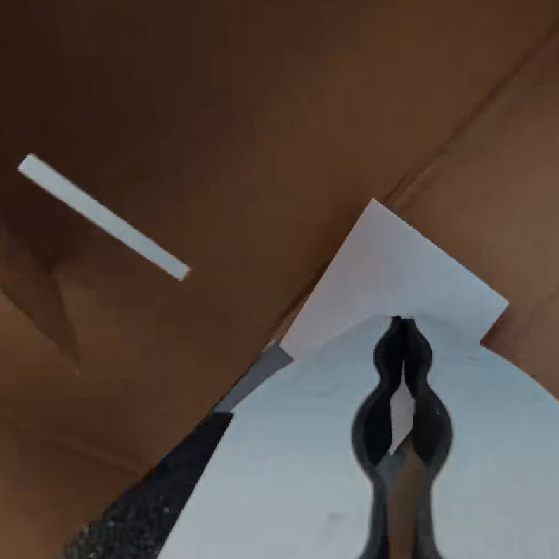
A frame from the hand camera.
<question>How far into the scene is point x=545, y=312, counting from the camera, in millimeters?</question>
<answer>around 135 millimeters</answer>
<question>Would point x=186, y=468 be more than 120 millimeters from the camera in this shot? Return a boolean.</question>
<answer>false</answer>
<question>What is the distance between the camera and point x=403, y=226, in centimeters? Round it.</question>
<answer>around 15 centimeters</answer>
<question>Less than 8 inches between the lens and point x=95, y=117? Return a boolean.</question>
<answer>true</answer>
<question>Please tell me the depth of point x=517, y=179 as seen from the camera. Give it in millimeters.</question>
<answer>around 149 millimeters</answer>
